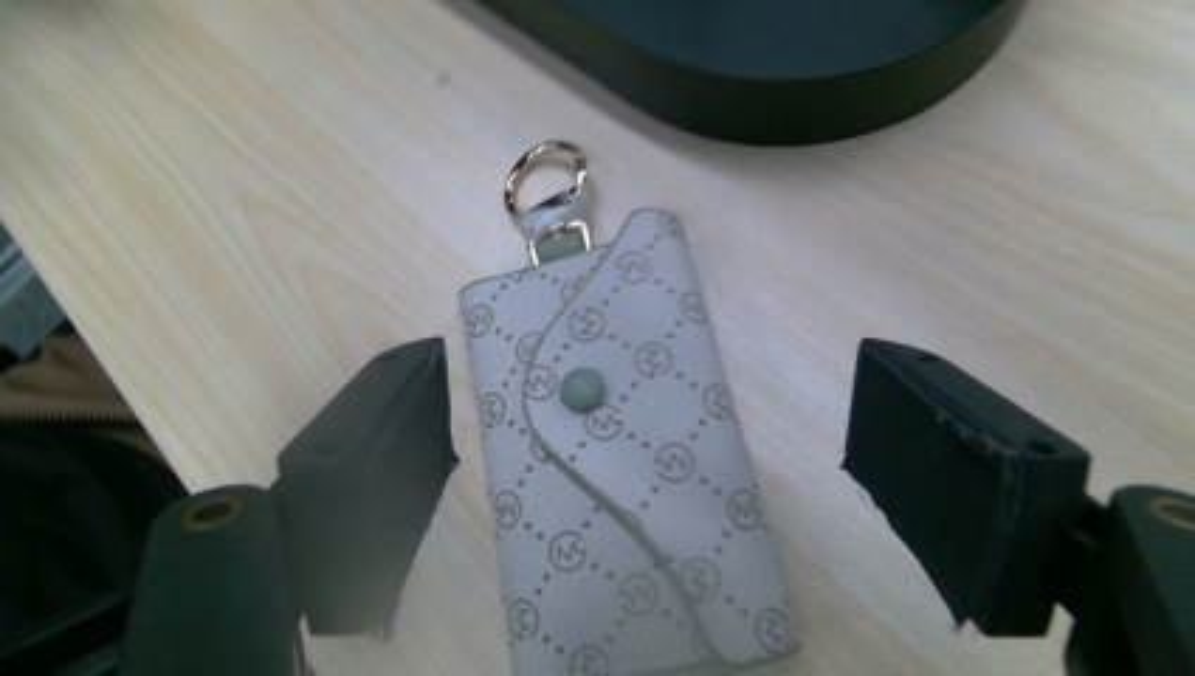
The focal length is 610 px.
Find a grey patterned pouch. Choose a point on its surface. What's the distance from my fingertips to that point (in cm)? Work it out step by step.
Where the fingertips would meet: pixel (644, 384), depth ≈ 11.2 cm
Grey patterned pouch: pixel (644, 592), depth ≈ 13.3 cm
Forward = object depth − fingertip depth = 13.3 − 11.2 = 2.1 cm
Right of the fingertips ≈ 0.2 cm
Down from the fingertips ≈ 4.7 cm
Total distance = √(forward² + right² + down²) = √(2.1² + 0.2² + 4.7²) = 5.2 cm
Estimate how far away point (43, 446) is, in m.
0.25
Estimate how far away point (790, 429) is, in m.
0.16
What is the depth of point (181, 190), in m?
0.22
